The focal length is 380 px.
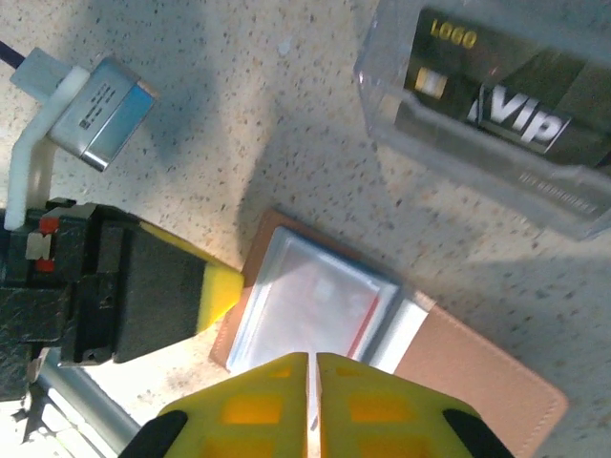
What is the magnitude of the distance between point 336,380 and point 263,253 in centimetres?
13.9

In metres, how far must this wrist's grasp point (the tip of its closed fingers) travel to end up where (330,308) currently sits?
0.092

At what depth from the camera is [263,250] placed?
0.209m

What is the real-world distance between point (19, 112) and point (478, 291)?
0.363 meters

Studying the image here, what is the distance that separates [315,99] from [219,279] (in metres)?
0.102

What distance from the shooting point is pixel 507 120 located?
0.427ft

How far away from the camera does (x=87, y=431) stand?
31.1 centimetres

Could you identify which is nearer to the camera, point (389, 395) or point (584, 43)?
point (389, 395)

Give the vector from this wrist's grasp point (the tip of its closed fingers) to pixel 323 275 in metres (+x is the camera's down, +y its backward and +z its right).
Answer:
(-0.014, -0.091, 0.007)

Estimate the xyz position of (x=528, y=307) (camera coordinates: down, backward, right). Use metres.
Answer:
(0.032, -0.159, 0.095)

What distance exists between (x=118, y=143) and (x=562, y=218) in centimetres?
18.2

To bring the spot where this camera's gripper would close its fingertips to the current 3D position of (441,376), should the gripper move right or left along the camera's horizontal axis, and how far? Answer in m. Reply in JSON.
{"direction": "right", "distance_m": 0.059}

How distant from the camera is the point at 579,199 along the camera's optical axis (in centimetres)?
14.2

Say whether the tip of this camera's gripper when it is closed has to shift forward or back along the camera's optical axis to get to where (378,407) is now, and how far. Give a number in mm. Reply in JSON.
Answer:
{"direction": "back", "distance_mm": 22}

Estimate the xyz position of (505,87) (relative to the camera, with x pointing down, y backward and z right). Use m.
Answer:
(-0.048, -0.122, 0.066)

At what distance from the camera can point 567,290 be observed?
0.152 meters

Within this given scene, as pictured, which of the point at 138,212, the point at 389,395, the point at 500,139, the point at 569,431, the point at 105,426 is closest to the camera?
the point at 389,395

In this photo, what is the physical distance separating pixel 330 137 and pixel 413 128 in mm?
42

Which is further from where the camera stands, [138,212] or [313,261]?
[138,212]

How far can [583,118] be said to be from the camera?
115 millimetres

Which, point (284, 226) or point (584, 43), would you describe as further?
point (284, 226)

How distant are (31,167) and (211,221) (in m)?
0.101

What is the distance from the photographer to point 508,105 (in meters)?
0.126

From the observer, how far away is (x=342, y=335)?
183 mm

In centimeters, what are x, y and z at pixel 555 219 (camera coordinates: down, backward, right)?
(-0.5, -15.1, 10.1)

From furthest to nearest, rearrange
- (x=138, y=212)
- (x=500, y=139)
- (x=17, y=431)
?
(x=17, y=431) → (x=138, y=212) → (x=500, y=139)

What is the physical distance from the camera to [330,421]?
0.197 feet
